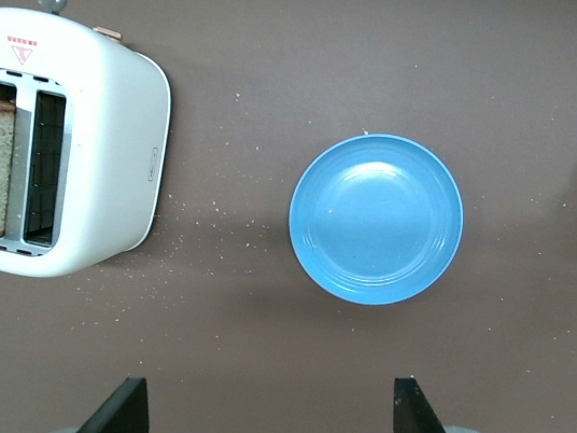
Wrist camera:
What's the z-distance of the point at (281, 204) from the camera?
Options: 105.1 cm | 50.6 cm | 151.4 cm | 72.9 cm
50.6 cm
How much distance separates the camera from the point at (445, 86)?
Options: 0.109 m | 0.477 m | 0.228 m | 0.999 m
0.477 m
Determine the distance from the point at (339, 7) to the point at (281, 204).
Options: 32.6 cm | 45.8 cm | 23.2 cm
23.2 cm
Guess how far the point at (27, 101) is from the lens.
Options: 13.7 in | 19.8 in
13.7 in
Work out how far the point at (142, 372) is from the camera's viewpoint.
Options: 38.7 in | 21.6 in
21.6 in
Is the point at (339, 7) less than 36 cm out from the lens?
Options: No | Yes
No
